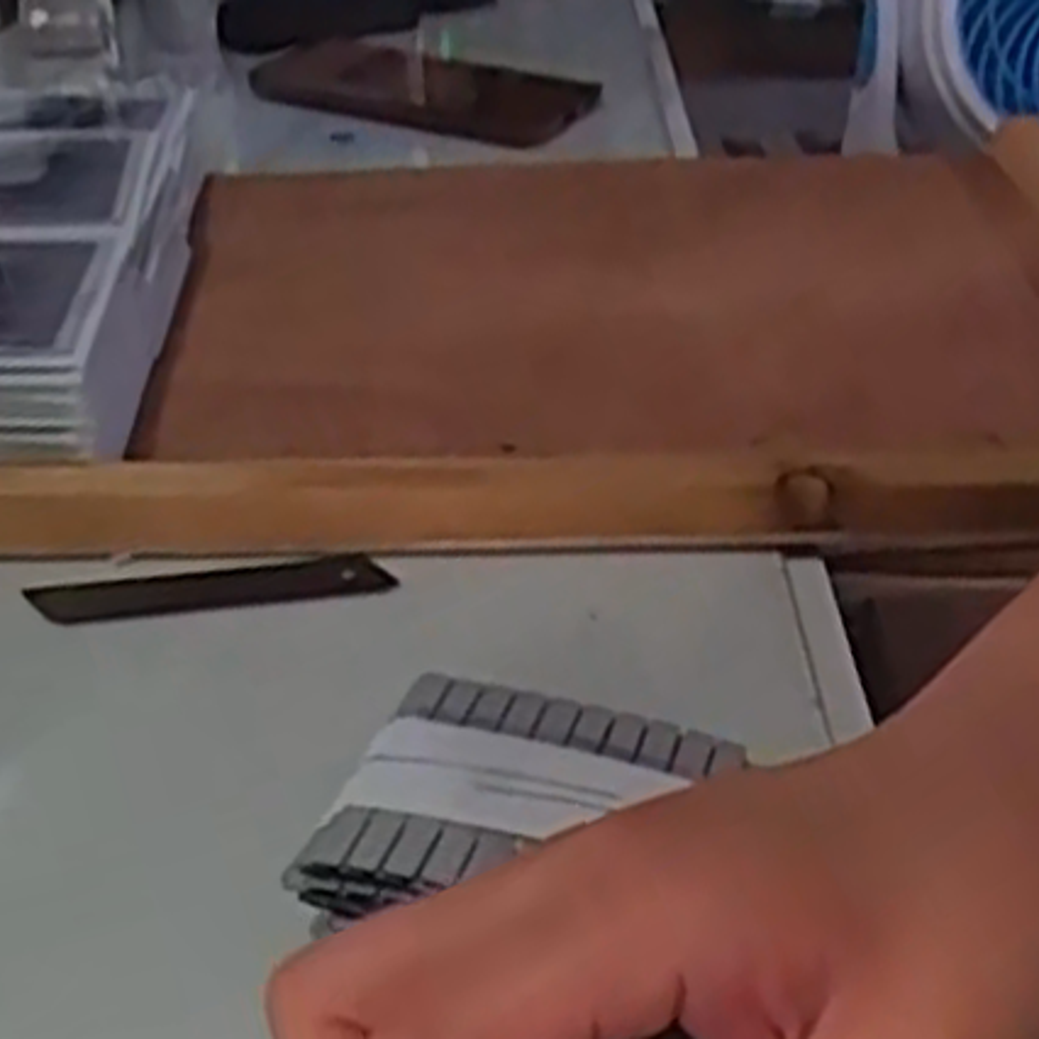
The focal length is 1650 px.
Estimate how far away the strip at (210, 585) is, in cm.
47.5
